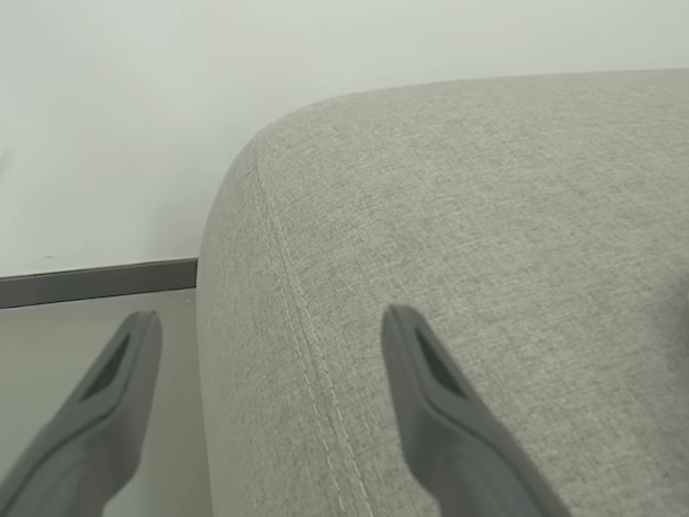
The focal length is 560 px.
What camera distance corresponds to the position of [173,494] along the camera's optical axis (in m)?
0.479

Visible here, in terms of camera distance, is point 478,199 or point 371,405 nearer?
point 371,405

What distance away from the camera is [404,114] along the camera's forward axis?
0.987ft

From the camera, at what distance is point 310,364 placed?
0.192 meters

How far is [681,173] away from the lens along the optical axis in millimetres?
244

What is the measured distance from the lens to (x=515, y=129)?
0.912ft

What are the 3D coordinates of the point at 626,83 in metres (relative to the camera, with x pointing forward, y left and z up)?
(0.335, -0.149, 0.093)

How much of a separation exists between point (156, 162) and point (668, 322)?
0.508m

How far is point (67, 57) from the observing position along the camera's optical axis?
48.5 centimetres

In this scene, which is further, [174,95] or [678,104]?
[174,95]

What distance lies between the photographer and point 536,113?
29.3 cm

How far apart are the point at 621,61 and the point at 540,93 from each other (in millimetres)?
403

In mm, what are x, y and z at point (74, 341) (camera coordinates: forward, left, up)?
(600, 311, -94)

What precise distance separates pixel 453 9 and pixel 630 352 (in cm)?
47.7

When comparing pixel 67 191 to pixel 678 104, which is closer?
pixel 678 104

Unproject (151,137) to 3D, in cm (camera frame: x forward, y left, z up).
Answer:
(55.7, 19.6, 12.5)

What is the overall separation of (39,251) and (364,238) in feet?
1.694

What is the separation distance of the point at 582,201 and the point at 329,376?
0.117 m

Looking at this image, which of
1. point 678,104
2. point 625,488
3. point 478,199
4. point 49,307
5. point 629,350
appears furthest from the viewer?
point 49,307

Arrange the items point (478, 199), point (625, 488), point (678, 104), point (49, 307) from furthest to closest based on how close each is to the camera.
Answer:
1. point (49, 307)
2. point (678, 104)
3. point (478, 199)
4. point (625, 488)

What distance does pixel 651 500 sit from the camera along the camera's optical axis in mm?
140

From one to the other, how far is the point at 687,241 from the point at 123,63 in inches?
18.46

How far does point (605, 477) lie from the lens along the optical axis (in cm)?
14.5
